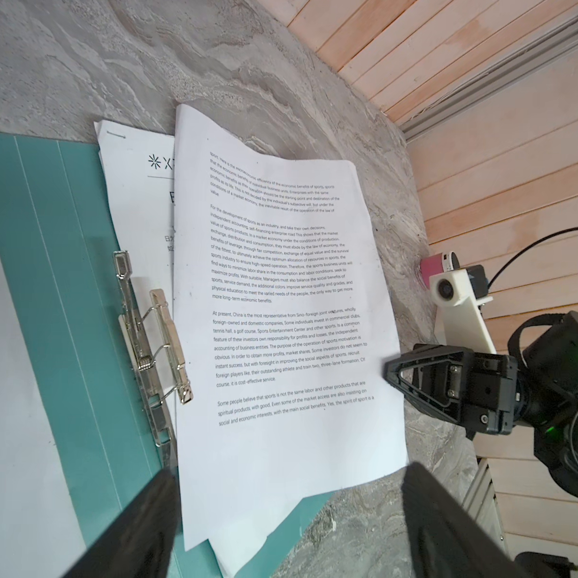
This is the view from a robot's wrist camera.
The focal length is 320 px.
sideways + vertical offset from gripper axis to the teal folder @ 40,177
5.6 in left, 2.5 in up
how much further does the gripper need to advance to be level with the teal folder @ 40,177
5.4 in
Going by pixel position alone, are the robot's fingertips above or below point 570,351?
below
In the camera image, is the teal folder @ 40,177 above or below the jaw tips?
above
